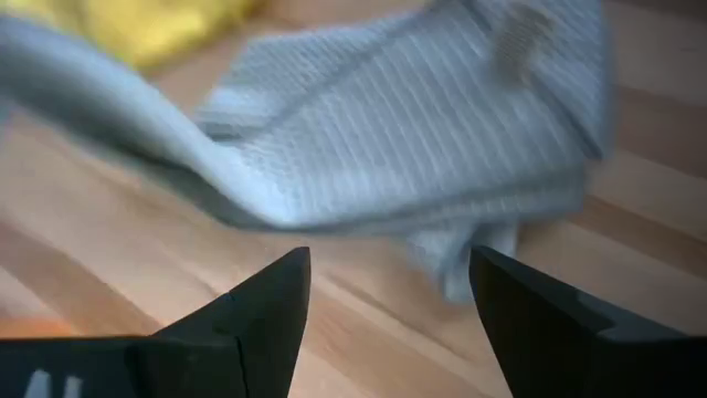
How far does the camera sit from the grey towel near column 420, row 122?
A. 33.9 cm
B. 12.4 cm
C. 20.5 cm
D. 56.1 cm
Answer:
C. 20.5 cm
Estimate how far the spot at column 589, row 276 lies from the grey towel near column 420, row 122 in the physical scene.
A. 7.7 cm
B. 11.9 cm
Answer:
B. 11.9 cm
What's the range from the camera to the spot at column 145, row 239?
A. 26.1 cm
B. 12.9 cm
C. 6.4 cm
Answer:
A. 26.1 cm
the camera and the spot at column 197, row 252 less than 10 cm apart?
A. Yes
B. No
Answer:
B. No
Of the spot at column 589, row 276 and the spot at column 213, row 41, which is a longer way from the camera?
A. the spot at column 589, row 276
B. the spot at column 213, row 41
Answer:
B. the spot at column 213, row 41
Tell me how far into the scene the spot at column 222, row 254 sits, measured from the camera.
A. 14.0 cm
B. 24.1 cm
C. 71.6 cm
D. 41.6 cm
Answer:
B. 24.1 cm
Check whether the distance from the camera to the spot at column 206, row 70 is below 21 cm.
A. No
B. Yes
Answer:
A. No
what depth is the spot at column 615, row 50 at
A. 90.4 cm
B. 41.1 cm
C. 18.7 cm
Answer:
C. 18.7 cm
